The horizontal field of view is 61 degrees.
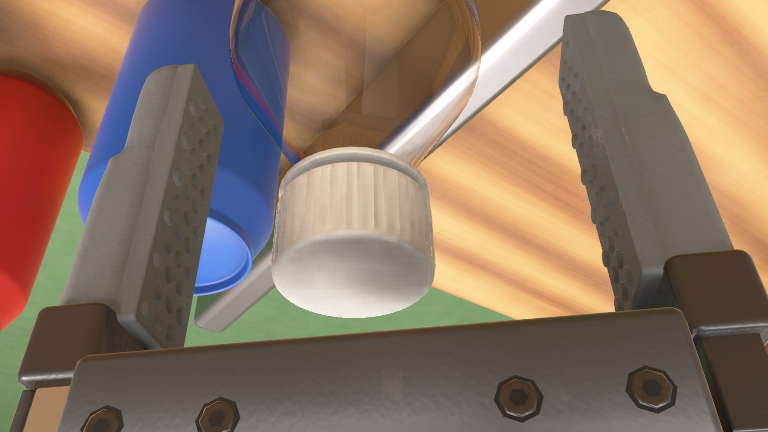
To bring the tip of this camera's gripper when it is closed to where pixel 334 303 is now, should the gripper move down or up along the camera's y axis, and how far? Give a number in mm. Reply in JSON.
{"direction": "down", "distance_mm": 45}

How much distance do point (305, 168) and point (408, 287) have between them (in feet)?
0.096

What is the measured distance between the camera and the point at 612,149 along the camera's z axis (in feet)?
0.317

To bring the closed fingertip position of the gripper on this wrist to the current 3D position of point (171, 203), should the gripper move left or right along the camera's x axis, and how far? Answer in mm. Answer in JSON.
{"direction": "left", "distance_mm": 34}

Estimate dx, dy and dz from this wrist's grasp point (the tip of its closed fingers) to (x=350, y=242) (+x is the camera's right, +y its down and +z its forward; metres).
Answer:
(-0.005, 0.033, -0.019)

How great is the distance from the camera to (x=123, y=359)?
0.075 meters

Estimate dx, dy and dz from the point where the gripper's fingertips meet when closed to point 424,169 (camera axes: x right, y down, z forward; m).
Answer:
(0.023, 0.002, 0.240)

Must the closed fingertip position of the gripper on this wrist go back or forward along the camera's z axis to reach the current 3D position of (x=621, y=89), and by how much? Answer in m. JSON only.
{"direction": "back", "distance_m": 0.024}

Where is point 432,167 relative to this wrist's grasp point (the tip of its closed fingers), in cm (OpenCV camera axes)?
(2.8, 0.1, 23.9)

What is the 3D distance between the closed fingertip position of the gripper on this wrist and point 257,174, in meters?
0.103

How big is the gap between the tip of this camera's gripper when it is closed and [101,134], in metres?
0.132

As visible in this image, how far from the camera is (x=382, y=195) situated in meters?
0.113

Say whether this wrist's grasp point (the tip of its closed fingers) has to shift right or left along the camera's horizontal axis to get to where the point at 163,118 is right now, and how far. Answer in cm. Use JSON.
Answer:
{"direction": "left", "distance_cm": 3.8}

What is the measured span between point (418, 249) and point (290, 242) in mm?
22

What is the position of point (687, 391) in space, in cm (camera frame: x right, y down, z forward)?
(3.0, 1.7, 6.4)

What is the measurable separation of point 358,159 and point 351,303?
0.028 meters

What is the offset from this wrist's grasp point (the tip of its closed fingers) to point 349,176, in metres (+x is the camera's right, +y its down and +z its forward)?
(-0.005, 0.021, -0.013)

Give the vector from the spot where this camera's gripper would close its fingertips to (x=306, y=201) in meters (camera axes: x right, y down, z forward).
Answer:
(-0.013, 0.026, -0.014)

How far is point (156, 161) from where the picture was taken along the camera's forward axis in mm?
109

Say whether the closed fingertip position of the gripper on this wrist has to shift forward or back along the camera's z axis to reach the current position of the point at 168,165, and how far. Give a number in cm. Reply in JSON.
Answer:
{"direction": "back", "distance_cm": 1.9}
